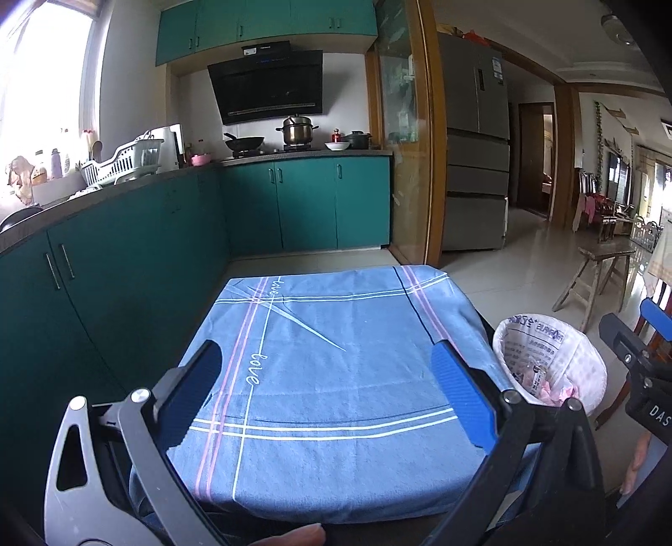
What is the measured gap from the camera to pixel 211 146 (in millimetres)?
1970

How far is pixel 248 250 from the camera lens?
194.6 centimetres

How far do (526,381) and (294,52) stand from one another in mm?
2196

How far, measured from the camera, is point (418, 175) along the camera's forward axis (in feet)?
4.494

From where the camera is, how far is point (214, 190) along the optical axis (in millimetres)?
1594

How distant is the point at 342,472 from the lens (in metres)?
0.214

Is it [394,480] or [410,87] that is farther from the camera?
[410,87]

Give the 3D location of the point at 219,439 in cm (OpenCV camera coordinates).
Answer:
(-12.9, 20.7, 24.8)

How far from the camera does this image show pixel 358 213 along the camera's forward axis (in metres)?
1.905

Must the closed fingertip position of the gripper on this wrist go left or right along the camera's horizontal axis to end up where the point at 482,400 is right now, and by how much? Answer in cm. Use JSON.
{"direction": "right", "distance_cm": 5.1}

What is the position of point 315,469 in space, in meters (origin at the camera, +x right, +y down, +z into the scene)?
(-0.011, 0.215, 0.218)

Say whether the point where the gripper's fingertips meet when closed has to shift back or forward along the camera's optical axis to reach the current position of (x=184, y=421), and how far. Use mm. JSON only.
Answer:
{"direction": "back", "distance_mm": 61}

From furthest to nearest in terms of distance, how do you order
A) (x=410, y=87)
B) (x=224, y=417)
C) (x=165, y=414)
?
(x=410, y=87)
(x=224, y=417)
(x=165, y=414)

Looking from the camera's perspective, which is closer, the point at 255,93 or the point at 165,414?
the point at 165,414

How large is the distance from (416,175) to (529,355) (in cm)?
123.2

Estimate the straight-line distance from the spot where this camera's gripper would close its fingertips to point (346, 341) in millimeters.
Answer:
300

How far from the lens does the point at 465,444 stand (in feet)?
0.718

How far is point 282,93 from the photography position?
1736 millimetres

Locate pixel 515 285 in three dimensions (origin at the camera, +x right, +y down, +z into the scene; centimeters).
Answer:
(130.9, 10.5, 141.9)

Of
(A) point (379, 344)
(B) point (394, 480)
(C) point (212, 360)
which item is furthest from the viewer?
(A) point (379, 344)

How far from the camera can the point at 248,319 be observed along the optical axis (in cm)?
48.1

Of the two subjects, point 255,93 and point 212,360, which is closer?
point 212,360

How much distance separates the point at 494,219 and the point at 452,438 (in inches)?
83.68

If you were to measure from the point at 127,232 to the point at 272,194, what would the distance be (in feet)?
3.954

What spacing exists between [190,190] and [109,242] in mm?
729

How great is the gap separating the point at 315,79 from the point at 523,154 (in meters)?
4.043

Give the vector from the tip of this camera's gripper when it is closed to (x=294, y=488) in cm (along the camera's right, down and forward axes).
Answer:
(-3.2, 19.1, 6.5)
